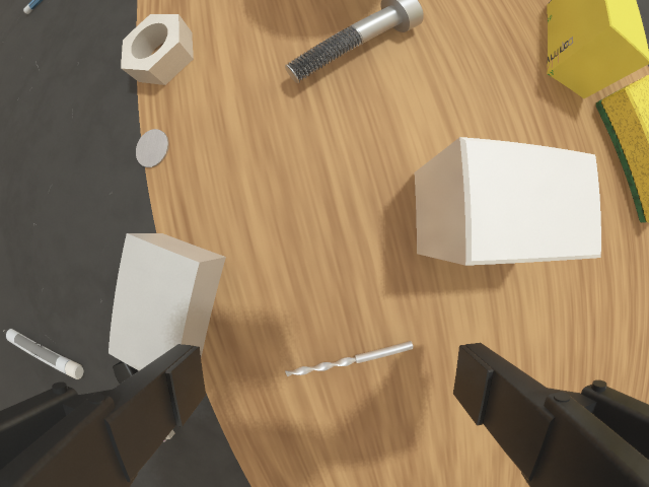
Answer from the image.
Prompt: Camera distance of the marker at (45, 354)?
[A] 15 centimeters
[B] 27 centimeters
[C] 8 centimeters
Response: A

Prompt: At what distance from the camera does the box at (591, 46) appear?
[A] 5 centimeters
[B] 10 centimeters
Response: B

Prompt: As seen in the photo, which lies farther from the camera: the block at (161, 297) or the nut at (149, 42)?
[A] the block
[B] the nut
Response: B

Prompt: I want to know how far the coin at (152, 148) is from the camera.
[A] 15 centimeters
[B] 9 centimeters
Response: A

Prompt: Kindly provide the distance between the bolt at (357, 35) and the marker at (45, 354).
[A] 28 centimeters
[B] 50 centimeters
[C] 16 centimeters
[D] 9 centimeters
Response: A

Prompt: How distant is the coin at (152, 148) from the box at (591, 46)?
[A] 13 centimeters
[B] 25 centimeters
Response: B

